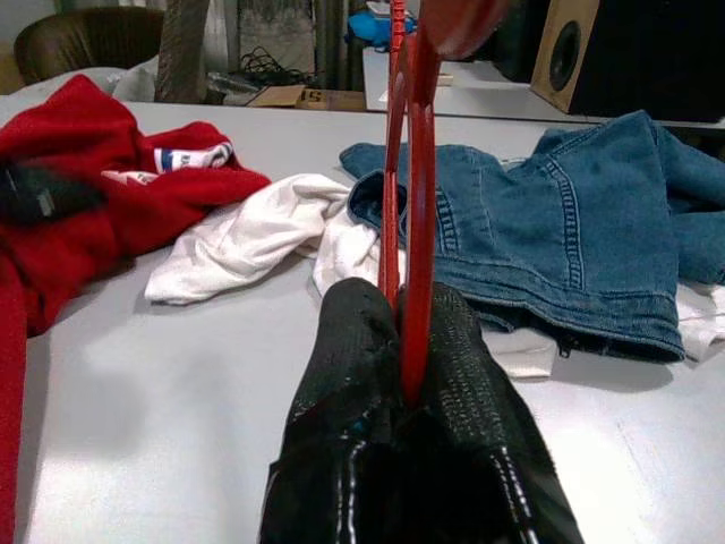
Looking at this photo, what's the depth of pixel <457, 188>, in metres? Pixel <457, 188> sits about 0.373 metres away.
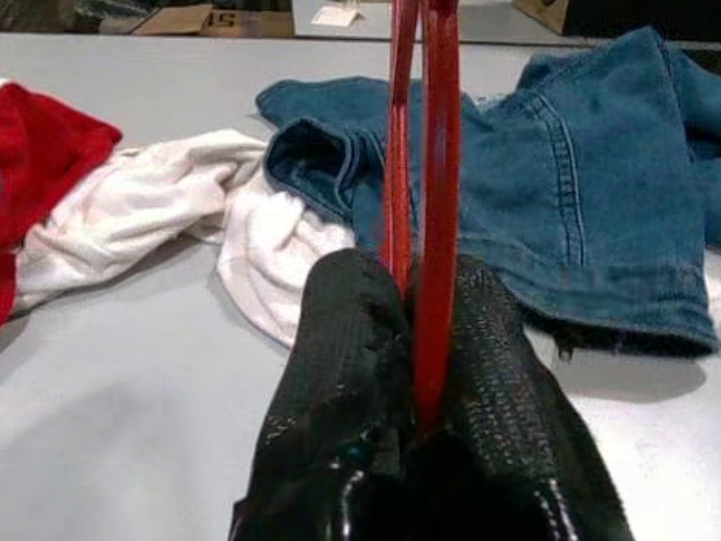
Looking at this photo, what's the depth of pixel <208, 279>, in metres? Pixel <208, 279> sits about 0.316 metres away.
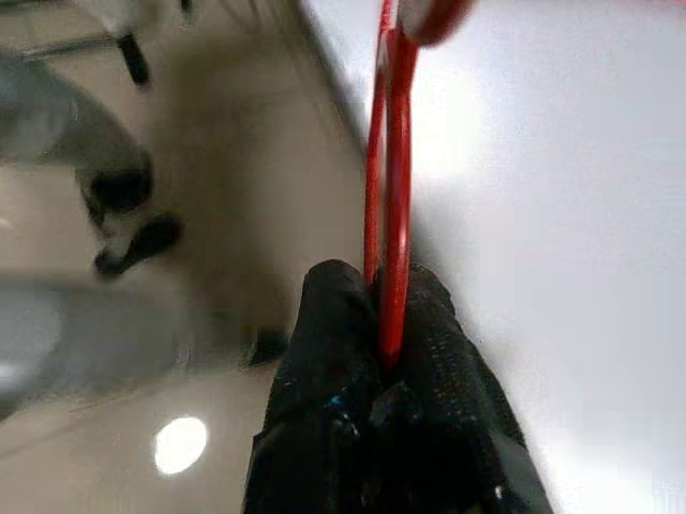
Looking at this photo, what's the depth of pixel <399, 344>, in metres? Pixel <399, 344> sits about 0.065 metres away.
